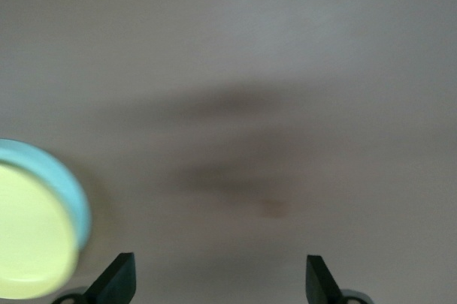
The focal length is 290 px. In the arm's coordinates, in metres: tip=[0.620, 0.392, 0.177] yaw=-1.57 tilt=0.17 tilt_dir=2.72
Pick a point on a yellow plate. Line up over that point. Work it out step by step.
Yellow plate: at (31, 233)
Spot straight below the gripper: (242, 165)
Offset right in the image ≈ -0.253 m
Offset up in the image ≈ -0.079 m
Image right, in the arm's axes = (cos(yaw), sin(yaw)) = (cos(-1.57), sin(-1.57)) = (0.001, -1.000)
Image up, in the arm's axes = (-sin(yaw), cos(yaw)) = (1.000, 0.001)
Move = offset right · image right + offset up · image up = -0.253 · (0.001, -1.000) + (-0.079) · (1.000, 0.001) = (-0.079, 0.253) m
Goal = tip + move = (0.620, 0.392) + (-0.079, 0.253) = (0.541, 0.645) m
Length of the move = √((-0.079)² + 0.253²) = 0.265 m
Lined up before moving (within 0.02 m)? 0.265 ≥ 0.02, so no
